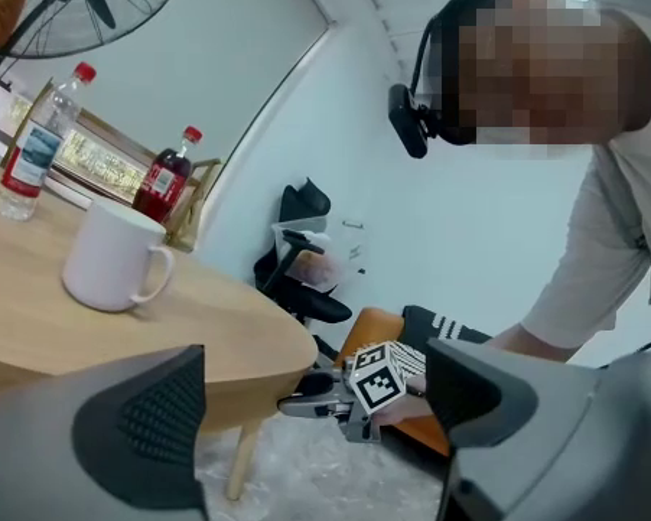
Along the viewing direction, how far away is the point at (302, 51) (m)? 1.231 m
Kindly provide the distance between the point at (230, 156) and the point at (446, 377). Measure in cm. 146.1 cm
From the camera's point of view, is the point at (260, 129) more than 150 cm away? no
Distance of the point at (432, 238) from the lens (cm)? 152.8 cm
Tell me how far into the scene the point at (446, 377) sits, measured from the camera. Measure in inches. 3.6 in
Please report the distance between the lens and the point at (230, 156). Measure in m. 1.194 m
